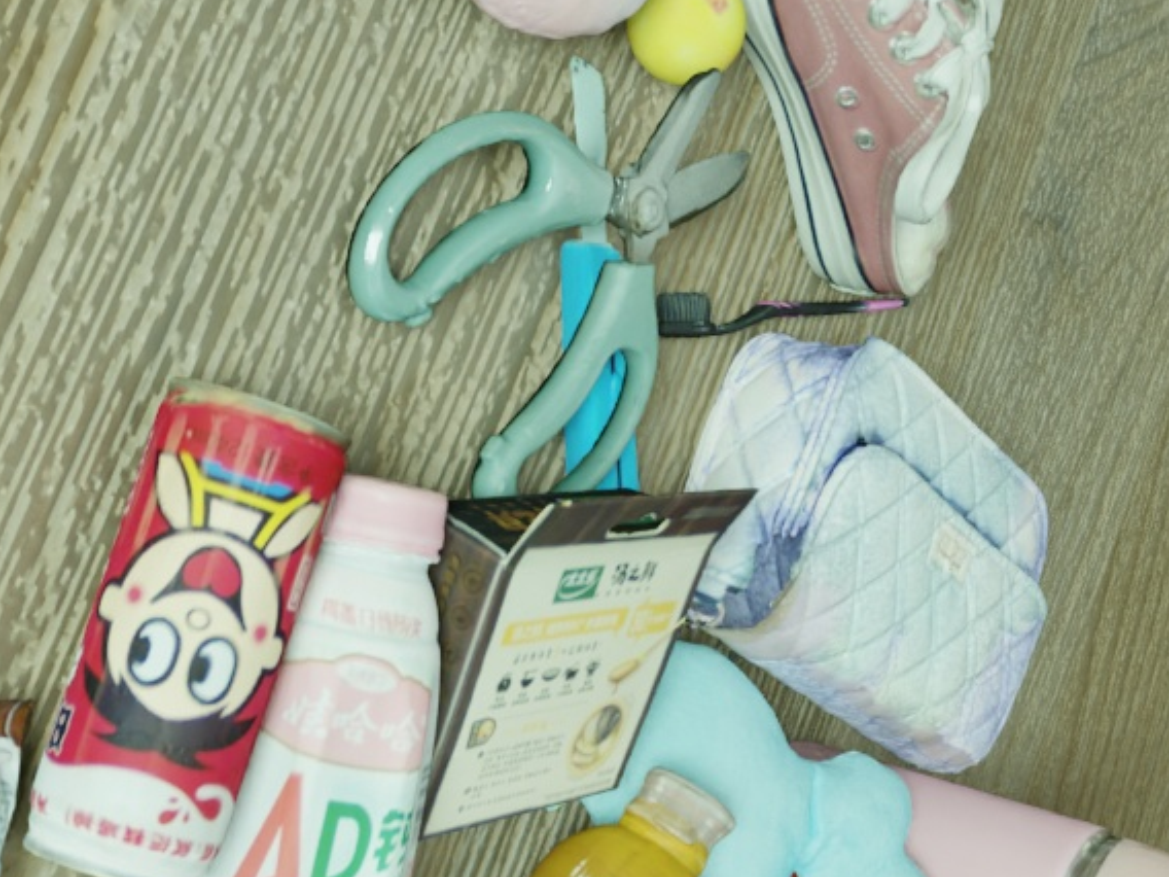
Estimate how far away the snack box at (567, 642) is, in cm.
61.8
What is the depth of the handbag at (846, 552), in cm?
77.7
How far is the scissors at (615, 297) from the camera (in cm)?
62.7
